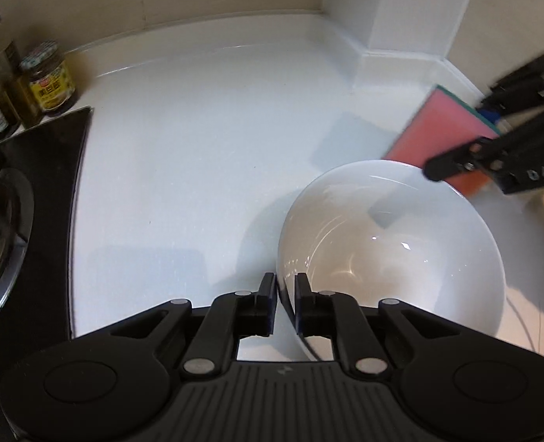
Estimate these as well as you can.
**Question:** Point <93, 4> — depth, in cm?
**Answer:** 27.8

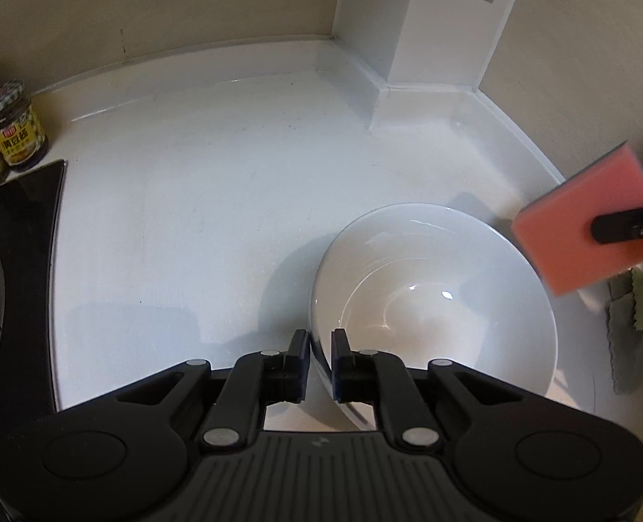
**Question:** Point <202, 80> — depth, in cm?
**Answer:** 38.1

